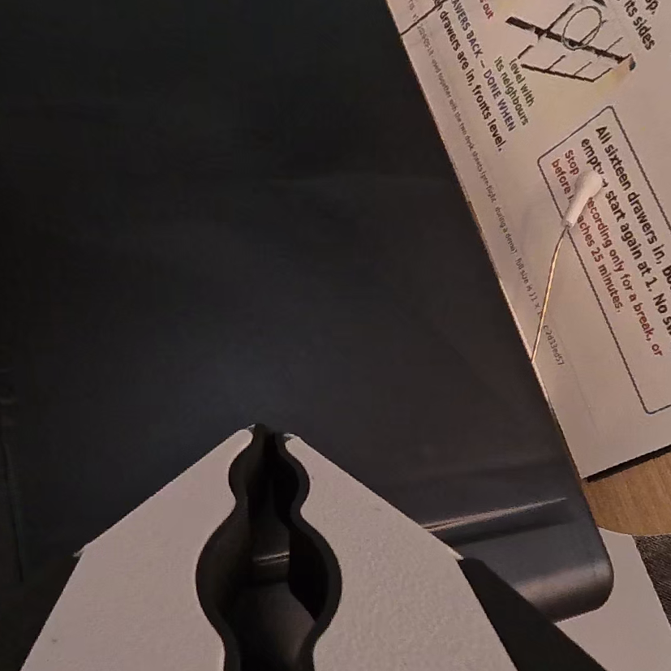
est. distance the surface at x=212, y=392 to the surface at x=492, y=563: 8.2 cm
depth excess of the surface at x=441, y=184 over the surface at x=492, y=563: 6.9 cm
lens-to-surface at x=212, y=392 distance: 15.6 cm
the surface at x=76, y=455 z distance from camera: 13.5 cm
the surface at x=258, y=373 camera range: 16.4 cm
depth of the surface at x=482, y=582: 8.7 cm
